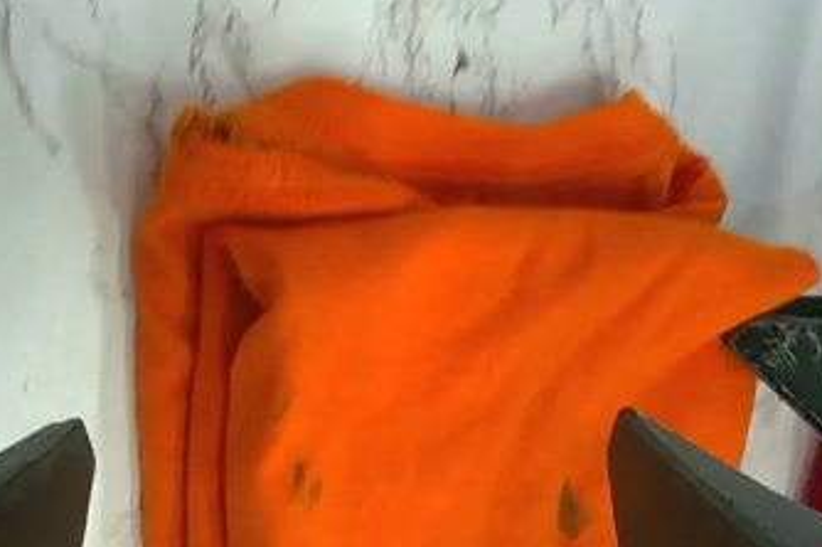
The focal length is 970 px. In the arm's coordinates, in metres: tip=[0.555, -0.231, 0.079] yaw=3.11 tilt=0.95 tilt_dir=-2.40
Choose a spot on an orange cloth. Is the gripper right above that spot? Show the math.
Orange cloth: at (409, 306)
Spot straight below the gripper: (136, 355)
Offset right in the picture ≈ 0.055 m
Offset up in the picture ≈ 0.003 m
Picture right, in the arm's axes = (cos(yaw), sin(yaw)) = (cos(3.11), sin(3.11)) = (-1.000, 0.032)
Picture up, in the arm's axes = (-sin(yaw), cos(yaw)) = (-0.032, -1.000)
Move = offset right · picture right + offset up · picture up = 0.055 · (-1.000, 0.032) + 0.003 · (-0.032, -1.000) = (-0.055, -0.001) m
New position = tip + move = (0.555, -0.231) + (-0.055, -0.001) = (0.500, -0.232) m
Length of the move = √((-0.055)² + (-0.001)²) = 0.055 m
Lined up (within 0.02 m)? 0.055 ≥ 0.02, so no
